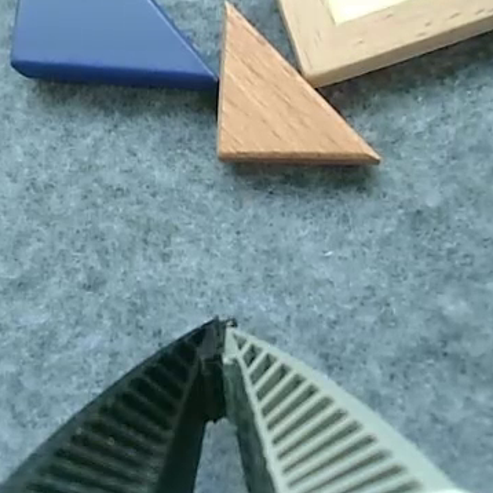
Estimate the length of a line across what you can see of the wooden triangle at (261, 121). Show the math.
Physical span: about 2.3 cm
Edges: (223, 159), (303, 80)
Span in the image = sqrt((303 - 223)^2 + (159 - 80)^2) = 112 px
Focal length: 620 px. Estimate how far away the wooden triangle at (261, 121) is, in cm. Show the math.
Distance from the camera = focal length * physical span / span in the image = 620 * 2.3 / 112 = 12.7 cm
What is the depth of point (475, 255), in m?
0.130
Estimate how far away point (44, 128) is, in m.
0.146
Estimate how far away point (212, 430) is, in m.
0.134
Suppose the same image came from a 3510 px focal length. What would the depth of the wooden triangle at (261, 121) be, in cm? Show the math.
Distance from the camera = focal length * physical span / span in the image = 3510 * 2.3 / 112 = 72.1 cm
